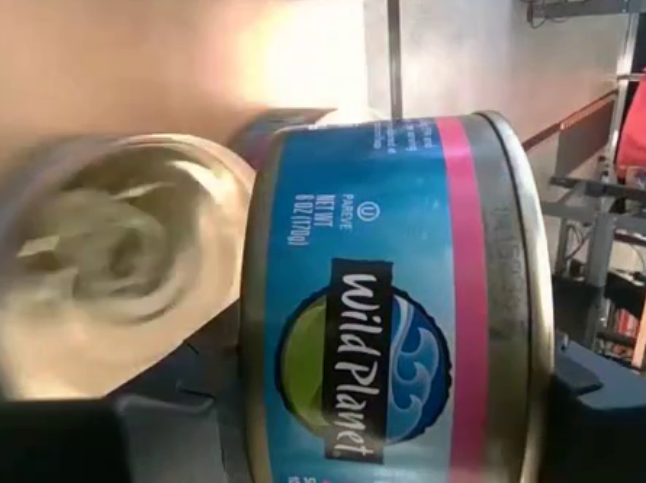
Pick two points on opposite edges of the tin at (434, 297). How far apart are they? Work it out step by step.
Physical size ≈ 4.5 cm
Edges: (242, 299), (549, 297)
Size in the image = sqrt((549 - 242)^2 + (299 - 297)^2) = 307 px
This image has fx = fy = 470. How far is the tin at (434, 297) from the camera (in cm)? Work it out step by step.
Distance = focal length * physical size / size in the image = 470 * 4.5 / 307 = 6.9 cm
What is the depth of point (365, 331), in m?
0.069
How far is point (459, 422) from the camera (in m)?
0.068
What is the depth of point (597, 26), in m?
3.302
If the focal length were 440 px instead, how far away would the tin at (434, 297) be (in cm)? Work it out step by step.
Distance = focal length * physical size / size in the image = 440 * 4.5 / 307 = 6.4 cm
